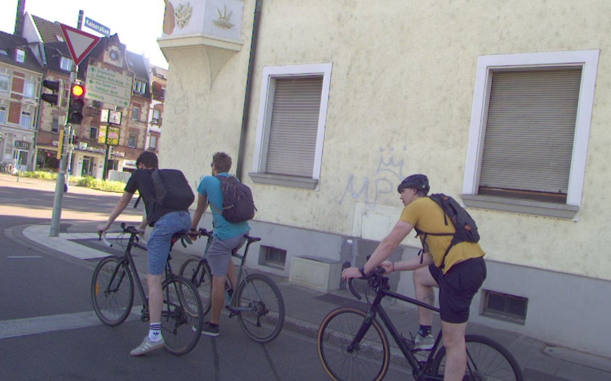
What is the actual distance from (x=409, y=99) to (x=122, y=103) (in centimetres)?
714

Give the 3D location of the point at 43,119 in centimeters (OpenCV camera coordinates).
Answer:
(-2962, -776, 5805)

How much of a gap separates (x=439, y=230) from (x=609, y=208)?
11.3 ft

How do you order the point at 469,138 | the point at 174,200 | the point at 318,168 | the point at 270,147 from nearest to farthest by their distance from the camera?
the point at 174,200 → the point at 469,138 → the point at 318,168 → the point at 270,147

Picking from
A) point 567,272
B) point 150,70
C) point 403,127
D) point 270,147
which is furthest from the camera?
point 150,70

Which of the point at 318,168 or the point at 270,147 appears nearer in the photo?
the point at 318,168

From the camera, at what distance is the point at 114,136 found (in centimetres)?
3493

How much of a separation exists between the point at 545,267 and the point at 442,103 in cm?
263

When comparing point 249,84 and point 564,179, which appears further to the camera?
point 249,84

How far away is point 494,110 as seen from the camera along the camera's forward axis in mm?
6675

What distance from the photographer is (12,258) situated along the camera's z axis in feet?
26.3

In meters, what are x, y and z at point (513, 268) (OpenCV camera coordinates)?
(2.76, 0.99, 6.13)

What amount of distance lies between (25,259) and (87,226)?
501 centimetres

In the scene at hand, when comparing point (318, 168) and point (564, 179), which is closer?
point (564, 179)

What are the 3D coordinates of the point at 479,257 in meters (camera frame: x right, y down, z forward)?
(1.28, 0.47, 3.44)

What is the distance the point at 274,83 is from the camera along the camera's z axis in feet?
29.8

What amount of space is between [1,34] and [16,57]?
522 centimetres

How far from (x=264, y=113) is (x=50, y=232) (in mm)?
5905

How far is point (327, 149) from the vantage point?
8.10 meters

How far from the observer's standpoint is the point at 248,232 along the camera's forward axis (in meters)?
5.22

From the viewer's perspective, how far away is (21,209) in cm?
1589

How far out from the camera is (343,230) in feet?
25.6

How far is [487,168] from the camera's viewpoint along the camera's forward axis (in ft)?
21.8
